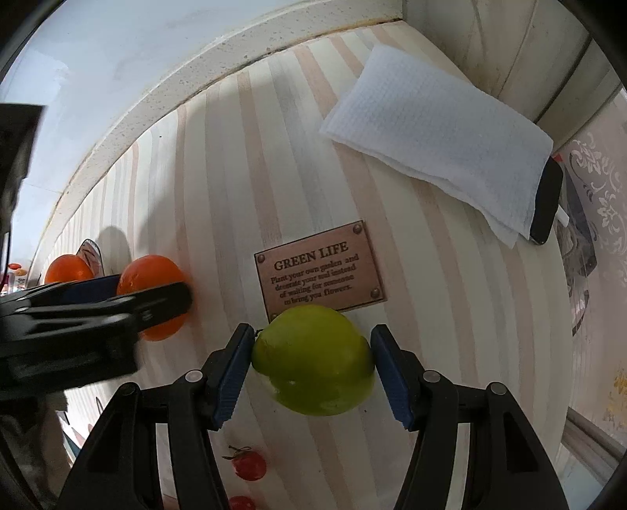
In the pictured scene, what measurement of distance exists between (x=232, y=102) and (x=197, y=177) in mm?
80

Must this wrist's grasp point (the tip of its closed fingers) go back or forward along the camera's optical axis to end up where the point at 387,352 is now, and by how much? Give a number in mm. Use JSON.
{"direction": "back", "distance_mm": 41}

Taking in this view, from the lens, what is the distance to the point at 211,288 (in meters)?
0.163

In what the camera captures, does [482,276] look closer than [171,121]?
Yes

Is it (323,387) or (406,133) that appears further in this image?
(406,133)

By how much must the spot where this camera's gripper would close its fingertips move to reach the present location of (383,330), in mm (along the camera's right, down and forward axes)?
(31, -8, -26)

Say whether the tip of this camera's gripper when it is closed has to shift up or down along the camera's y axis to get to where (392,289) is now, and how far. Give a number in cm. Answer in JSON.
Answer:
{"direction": "up", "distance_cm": 2.3}

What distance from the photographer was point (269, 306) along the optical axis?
15.0cm

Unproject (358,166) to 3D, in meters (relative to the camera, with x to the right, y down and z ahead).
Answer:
(0.029, -0.063, 0.143)

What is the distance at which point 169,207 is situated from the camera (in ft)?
0.602

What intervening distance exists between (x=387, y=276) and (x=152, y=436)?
0.446ft

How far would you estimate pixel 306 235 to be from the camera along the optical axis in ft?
0.485

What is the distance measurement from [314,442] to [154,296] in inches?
5.44

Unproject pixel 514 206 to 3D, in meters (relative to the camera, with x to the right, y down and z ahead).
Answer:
(0.121, -0.036, 0.104)

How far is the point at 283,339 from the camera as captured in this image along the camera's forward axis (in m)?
0.098

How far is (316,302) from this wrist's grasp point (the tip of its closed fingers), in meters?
0.020

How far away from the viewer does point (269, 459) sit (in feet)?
0.464

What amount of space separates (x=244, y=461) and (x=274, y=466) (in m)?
0.026

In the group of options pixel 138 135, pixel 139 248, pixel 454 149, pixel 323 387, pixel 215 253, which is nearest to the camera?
pixel 323 387

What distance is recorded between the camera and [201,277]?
0.546 ft

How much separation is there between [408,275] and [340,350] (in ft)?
0.209

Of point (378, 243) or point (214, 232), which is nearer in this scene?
point (378, 243)

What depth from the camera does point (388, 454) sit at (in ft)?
0.397

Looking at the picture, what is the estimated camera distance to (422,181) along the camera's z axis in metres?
0.132

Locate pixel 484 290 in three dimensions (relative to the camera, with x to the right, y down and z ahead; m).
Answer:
(0.102, 0.015, 0.117)

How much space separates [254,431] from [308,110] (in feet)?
0.800

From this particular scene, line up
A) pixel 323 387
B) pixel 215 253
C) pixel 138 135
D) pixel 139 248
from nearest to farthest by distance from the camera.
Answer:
pixel 323 387 → pixel 215 253 → pixel 139 248 → pixel 138 135
